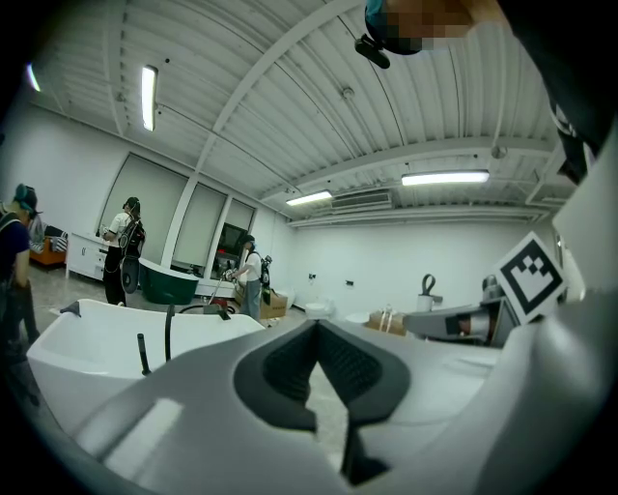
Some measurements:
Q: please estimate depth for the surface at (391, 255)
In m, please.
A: 2.72 meters.
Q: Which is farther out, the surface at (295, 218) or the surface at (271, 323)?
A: The surface at (295, 218).
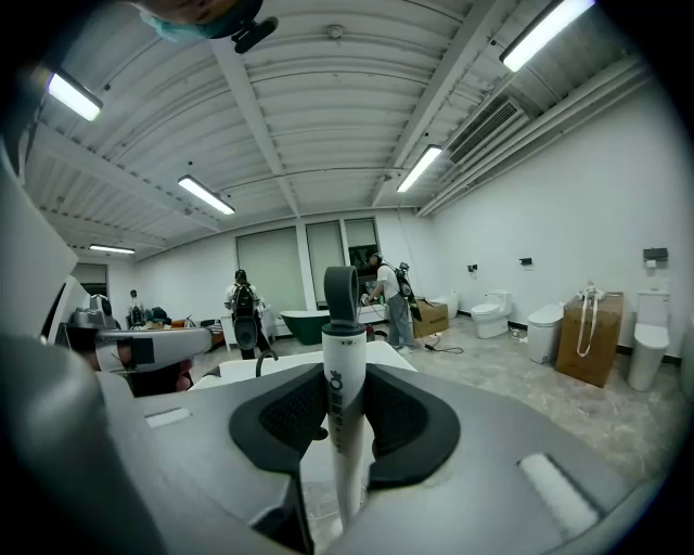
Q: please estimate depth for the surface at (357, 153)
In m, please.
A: 1.93 meters.
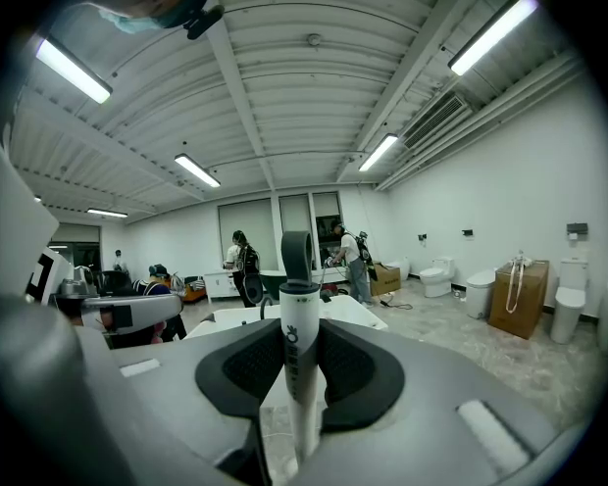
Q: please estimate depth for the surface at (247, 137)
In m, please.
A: 1.82 meters.
